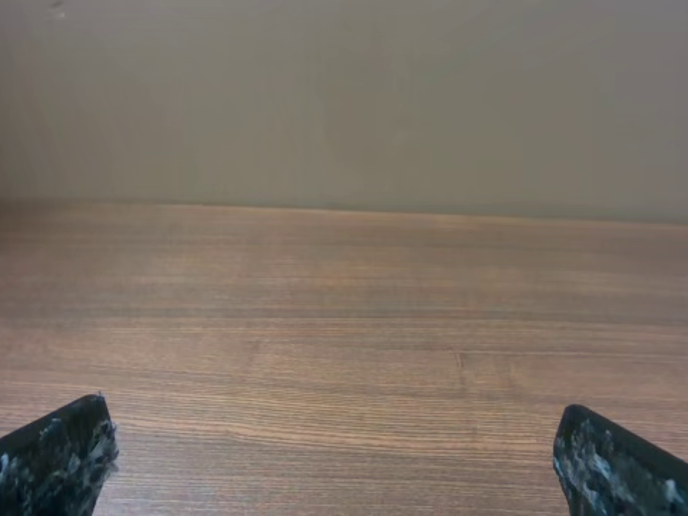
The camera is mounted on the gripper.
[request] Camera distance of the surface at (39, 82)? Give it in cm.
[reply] 58.8 cm
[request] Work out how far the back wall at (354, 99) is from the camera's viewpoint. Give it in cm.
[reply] 57.6 cm
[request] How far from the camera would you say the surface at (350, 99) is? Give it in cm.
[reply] 57.6 cm
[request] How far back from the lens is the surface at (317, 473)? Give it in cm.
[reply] 28.0 cm
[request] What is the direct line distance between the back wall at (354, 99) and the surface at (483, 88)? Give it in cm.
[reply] 15.6 cm
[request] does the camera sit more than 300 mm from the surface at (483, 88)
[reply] yep
